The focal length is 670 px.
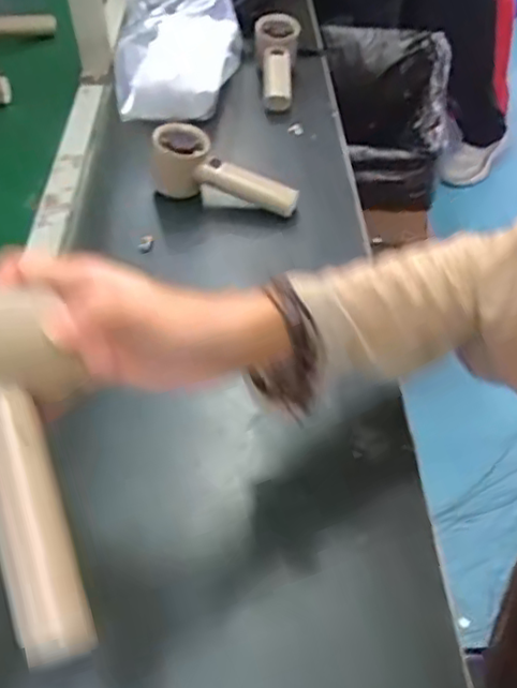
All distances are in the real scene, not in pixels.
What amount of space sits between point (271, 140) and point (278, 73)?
0.356ft

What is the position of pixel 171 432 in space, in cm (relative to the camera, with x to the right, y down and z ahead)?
(-6.2, 6.3, 48.3)

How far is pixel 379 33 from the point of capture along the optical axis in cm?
138.3

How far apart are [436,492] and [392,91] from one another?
1.129m

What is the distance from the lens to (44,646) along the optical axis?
0.871 ft

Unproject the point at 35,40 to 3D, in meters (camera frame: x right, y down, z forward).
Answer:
(-0.325, -0.444, 0.997)

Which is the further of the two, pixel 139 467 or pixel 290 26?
pixel 290 26

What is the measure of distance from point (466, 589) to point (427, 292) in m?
0.187

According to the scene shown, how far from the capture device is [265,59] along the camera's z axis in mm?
906

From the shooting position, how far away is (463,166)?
1998 mm

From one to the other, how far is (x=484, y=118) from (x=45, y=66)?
4.352ft

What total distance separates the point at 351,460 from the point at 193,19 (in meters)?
0.659

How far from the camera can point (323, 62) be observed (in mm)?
978

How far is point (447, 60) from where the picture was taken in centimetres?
129.1

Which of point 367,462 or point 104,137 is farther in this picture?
point 104,137

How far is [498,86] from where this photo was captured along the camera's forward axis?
1.959 meters

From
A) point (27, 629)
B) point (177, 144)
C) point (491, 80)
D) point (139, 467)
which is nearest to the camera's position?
point (27, 629)

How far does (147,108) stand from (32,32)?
289 mm

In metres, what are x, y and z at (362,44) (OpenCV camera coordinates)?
(0.215, -0.621, 1.401)

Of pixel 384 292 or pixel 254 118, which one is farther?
pixel 254 118

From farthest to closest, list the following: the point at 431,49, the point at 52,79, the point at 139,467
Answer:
the point at 431,49 > the point at 52,79 > the point at 139,467

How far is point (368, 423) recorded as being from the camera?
0.522 m

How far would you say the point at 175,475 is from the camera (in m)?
0.484
